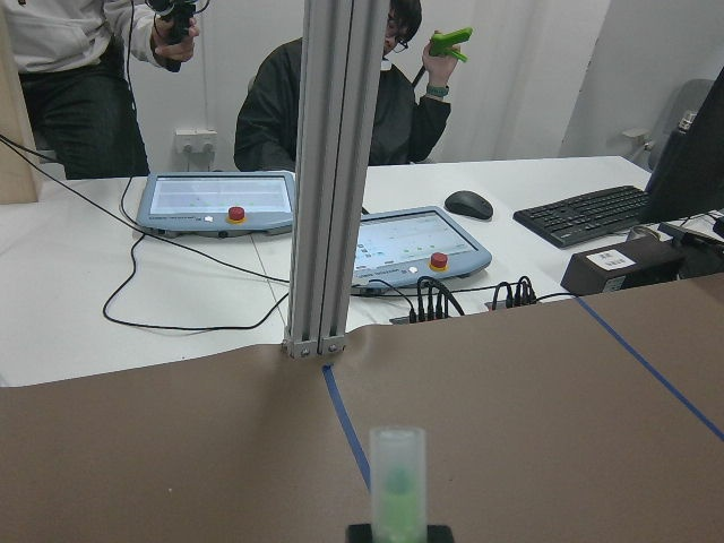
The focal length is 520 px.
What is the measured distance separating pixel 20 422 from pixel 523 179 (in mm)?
1209

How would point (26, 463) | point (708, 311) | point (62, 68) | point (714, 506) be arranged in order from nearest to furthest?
point (26, 463) → point (714, 506) → point (708, 311) → point (62, 68)

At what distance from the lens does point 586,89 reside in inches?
84.44

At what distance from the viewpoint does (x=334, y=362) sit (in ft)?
1.948

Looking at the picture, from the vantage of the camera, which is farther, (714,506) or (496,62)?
(496,62)

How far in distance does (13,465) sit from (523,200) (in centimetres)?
111.7

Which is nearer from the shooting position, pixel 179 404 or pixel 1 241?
pixel 179 404

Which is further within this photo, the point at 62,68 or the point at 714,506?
the point at 62,68

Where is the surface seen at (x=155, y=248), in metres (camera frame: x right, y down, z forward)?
(-0.364, -0.045, 0.925)

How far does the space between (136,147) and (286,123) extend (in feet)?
1.277

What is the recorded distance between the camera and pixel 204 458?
0.479m

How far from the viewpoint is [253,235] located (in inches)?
39.13

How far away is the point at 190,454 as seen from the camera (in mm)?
480

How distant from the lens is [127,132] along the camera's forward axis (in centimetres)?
126.3

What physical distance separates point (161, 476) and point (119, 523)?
4.8 centimetres

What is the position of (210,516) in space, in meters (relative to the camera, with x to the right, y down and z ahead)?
(-0.125, 0.202, 0.436)

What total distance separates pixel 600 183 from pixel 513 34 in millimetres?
1255

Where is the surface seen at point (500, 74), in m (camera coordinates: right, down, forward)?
(0.648, -0.934, 2.455)

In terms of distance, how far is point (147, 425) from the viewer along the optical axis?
499 millimetres

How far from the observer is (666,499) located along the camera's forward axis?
0.501 metres

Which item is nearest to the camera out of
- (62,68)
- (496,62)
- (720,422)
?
(720,422)

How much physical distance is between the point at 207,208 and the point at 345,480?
26.33 inches

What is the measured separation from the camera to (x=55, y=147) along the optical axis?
4.031ft
